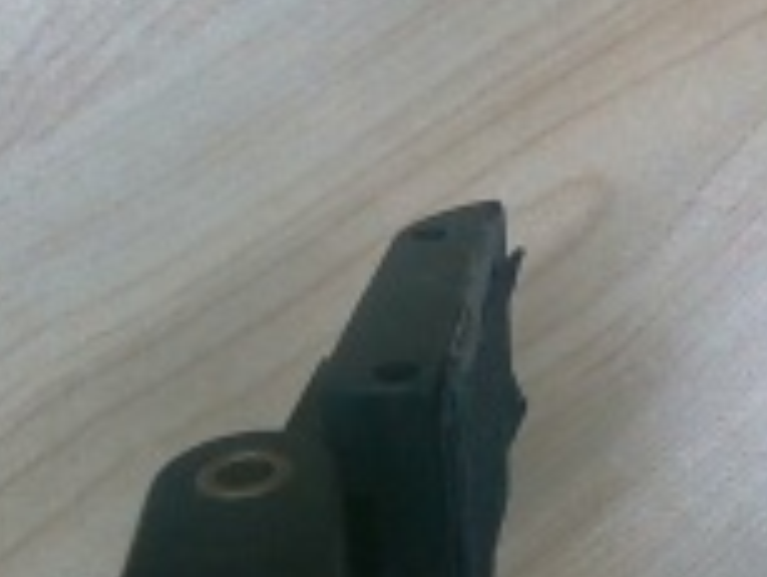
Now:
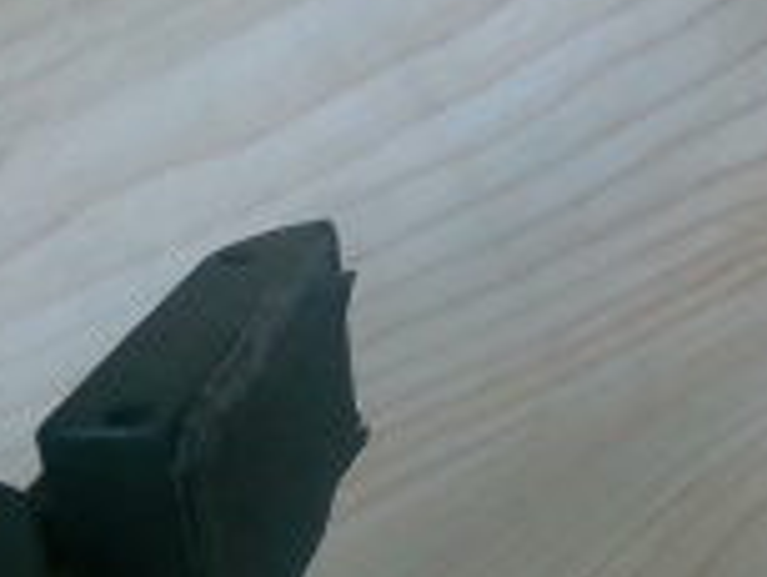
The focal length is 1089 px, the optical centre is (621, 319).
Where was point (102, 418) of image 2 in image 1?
on the gripper
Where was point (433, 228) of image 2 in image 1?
out of view
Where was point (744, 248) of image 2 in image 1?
out of view
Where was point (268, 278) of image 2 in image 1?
on the gripper
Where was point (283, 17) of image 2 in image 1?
out of view
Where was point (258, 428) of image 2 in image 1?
on the gripper
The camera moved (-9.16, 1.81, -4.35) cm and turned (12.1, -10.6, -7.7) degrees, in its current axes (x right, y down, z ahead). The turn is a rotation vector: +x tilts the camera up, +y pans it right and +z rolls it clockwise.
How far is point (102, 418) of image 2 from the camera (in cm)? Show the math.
Match in image 1: it moves with the camera, so can't triangulate
Estimated depth ≈ 7.3 cm
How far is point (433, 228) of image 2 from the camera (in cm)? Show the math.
Match in image 1: out of view, so can't triangulate
Estimated depth ≈ 18.7 cm
